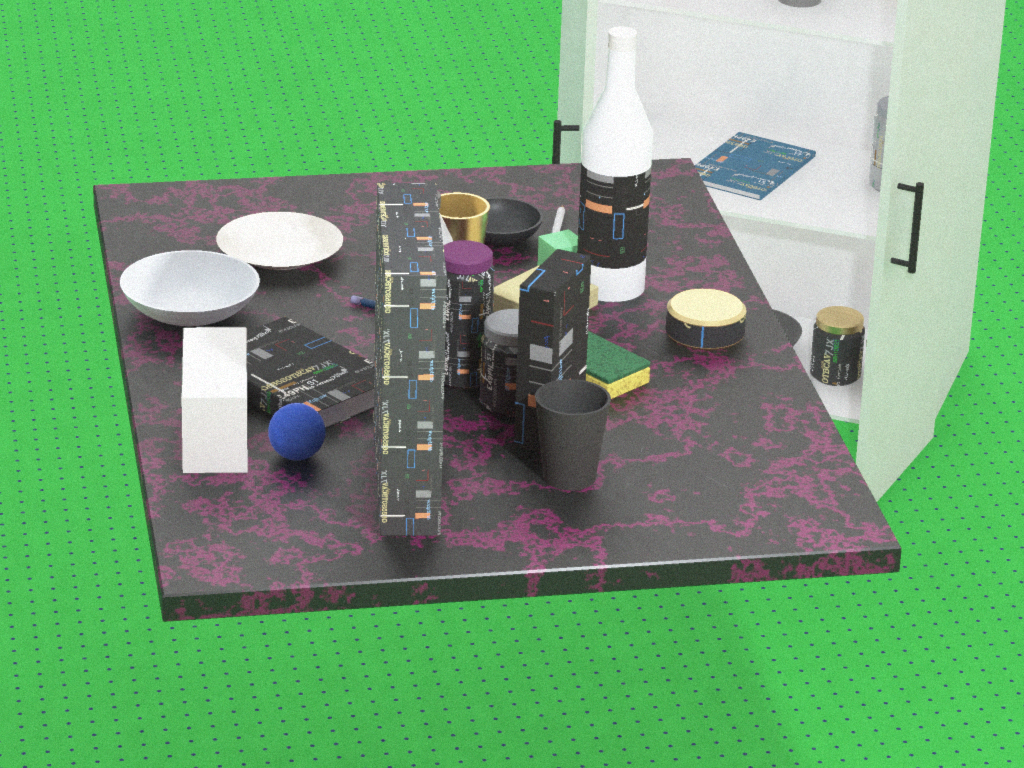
**Question:** Give an estimate of the distance between the jar at <466, 310> and the cup at <571, 431>. A rough figure will do.
**Answer:** 0.2 meters

**Question:** wondering how long the box at <409, 358> is
A rough figure will do.
**Answer:** 0.3 meters

**Question:** I'd like the real length of the bottle at <616, 178>, please. A rough figure will do.
**Answer:** 0.3 meters

**Question:** Before I go further, how long is the cup at <571, 431>? A rough figure will do.
**Answer:** 0.1 meters

**Question:** The jar at <466, 310> is how far from the camera? A rough figure will do.
**Answer:** 3.5 meters

**Question:** would the cup at <571, 431> be more than 0.045 meters across
**Answer:** yes

**Question:** Would a ruler show the bottle at <616, 178> as wider than 0.1 meters?
**Answer:** no

